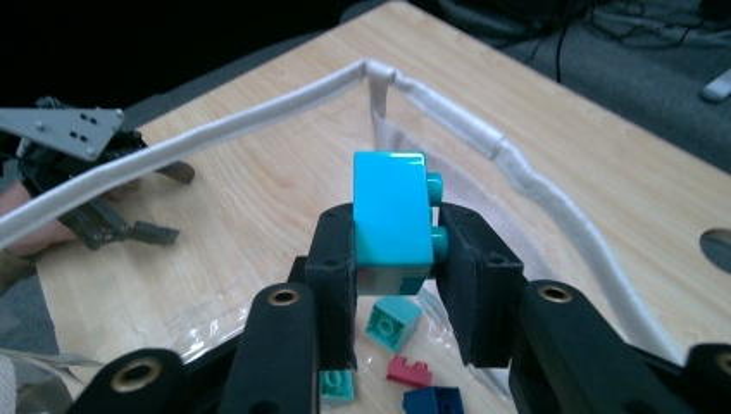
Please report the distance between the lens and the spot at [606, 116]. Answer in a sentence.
Relative to the camera, the spot at [606, 116] sits at a depth of 43.3 cm.

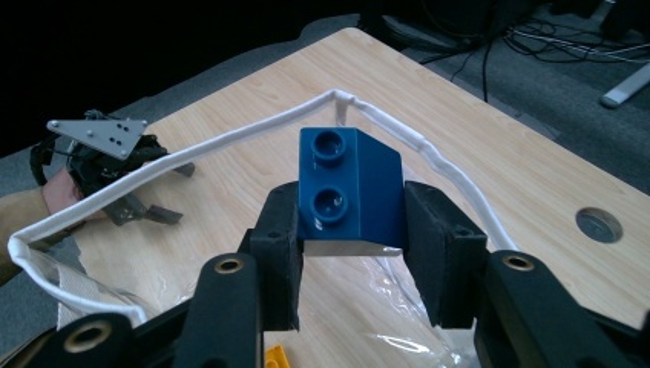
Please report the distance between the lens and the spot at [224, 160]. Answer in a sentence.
Relative to the camera, the spot at [224, 160] sits at a depth of 49.0 cm.

